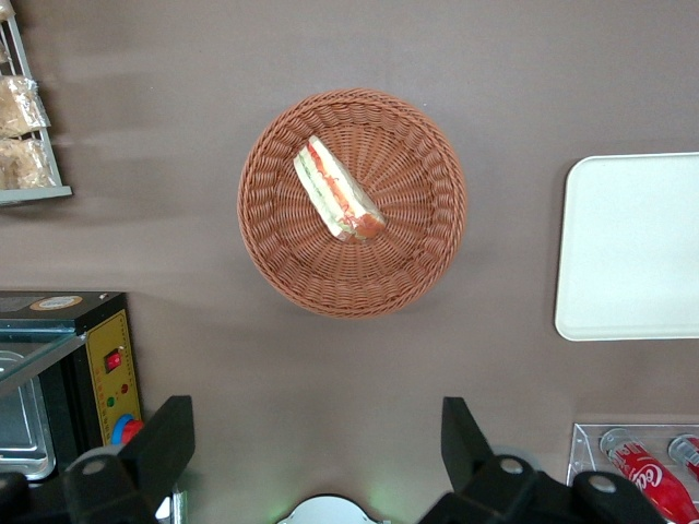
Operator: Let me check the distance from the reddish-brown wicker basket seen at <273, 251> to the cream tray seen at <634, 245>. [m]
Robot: 0.505 m.
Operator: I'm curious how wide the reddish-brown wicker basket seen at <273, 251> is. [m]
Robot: 0.291 m.
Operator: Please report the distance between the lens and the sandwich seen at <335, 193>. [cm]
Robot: 48.7 cm.
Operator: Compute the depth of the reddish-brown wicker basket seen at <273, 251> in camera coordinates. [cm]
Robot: 58.6 cm.
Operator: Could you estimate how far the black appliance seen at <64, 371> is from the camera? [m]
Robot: 0.525 m.
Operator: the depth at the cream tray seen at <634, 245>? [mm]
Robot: 592 mm.
